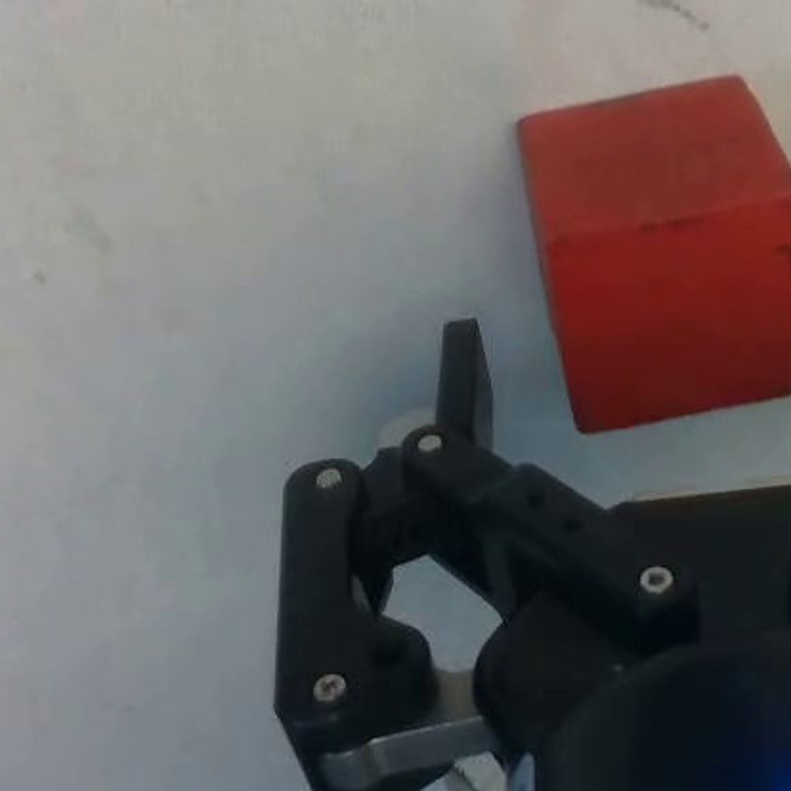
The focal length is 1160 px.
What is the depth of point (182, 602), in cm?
33.5
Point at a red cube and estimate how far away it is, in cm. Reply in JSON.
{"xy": [663, 192], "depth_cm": 21.9}
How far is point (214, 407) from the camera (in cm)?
28.9
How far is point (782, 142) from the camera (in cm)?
26.1
